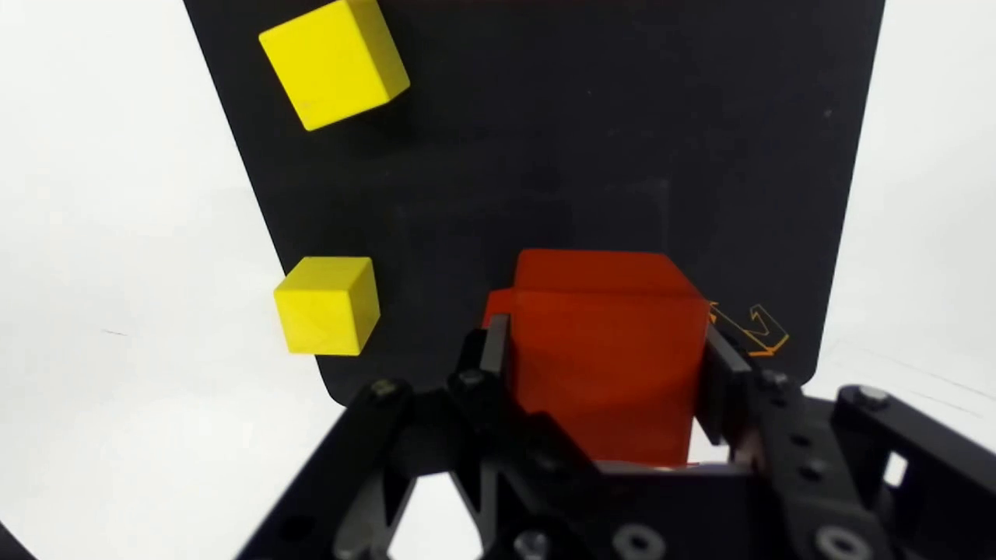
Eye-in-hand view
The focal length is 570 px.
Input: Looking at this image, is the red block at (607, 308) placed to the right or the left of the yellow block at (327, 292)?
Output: right
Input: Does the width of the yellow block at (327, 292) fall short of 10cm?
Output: Yes.
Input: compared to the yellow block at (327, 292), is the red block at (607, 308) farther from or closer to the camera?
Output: closer
